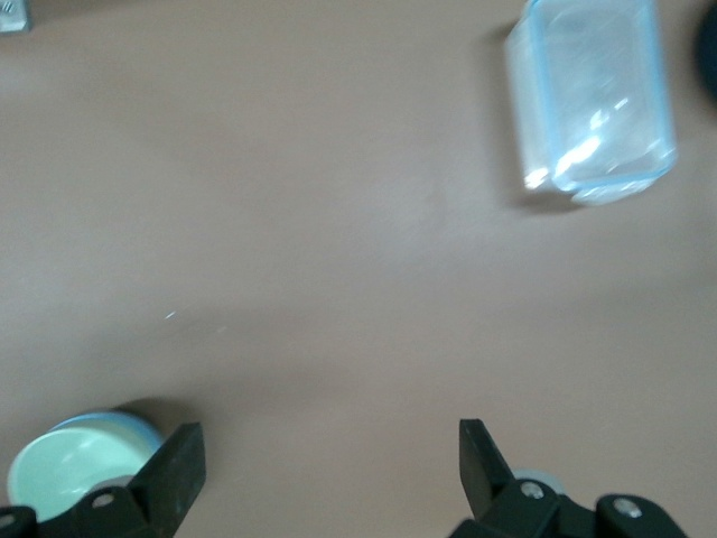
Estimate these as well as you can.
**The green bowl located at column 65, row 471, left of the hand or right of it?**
The side of the gripper that the green bowl located at column 65, row 471 is on is the left.

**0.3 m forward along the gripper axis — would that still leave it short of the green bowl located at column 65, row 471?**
no

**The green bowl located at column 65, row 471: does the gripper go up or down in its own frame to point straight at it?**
To aim directly at the green bowl located at column 65, row 471, the end effector must shift, in its own frame, down.

